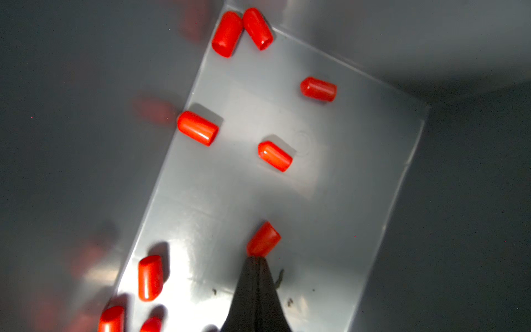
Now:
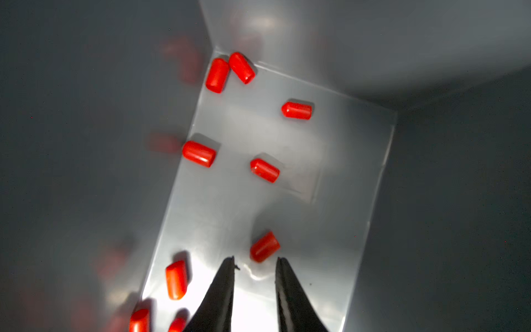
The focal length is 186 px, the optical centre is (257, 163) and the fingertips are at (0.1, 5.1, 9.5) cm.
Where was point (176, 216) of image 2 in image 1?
[164, 200]
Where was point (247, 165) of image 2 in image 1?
[254, 148]
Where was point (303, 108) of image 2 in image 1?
[327, 87]
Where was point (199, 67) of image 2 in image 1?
[206, 21]
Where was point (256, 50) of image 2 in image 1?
[278, 9]
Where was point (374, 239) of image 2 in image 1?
[391, 246]
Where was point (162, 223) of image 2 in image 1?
[146, 208]
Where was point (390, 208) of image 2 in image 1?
[415, 213]
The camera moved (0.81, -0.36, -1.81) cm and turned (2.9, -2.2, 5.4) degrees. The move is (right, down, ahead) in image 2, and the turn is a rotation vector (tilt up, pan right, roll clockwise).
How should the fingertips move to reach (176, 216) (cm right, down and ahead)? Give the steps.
In image 1: (164, 200)
Lens distortion: small
With the camera's turn undone = (164, 200) rotated by (-2.9, 2.2, -5.4) degrees = (176, 217)
Disparity in y = 217 - 216 = 1 px, too small to triangulate
Estimated depth ≈ 11.6 cm
Right of the camera ≈ -5.0 cm
Down from the camera ≈ 3.1 cm
Offset = (right, down, depth) - fingertips = (-5.0, 3.1, 11.6) - (0.1, 5.1, 9.5) = (-5.1, -2.0, 2.1) cm
Between the fingers? no
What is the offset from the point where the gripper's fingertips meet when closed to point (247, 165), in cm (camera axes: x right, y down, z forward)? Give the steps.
In image 1: (254, 148)
Lens distortion: small
With the camera's turn undone = (254, 148) rotated by (-2.9, 2.2, -5.4) degrees = (260, 157)
Disparity in x = 260 - 247 = 13 px
Pixels from centre = 260 - 257 = 3 px
Depth = (focal length × move right - pixels from centre × move ahead) / disparity = (186 × 0.81 - 3 × (-1.81)) / 13 = (150.66 - (-5.43)) / 13 = 156.09 / 13 = 12.0 cm
Right of the camera = (x - centre x) × depth / focal length = (247 - 257) × 12.0 / 186 = -0.6 cm
Down from the camera = (y - centre y) × depth / focal length = (165 - 163) × 12.0 / 186 = 0.1 cm
Offset = (right, down, depth) - fingertips = (-0.6, 0.1, 12.0) - (0.1, 5.1, 9.5) = (-0.7, -5.0, 2.5) cm
Between the fingers? no
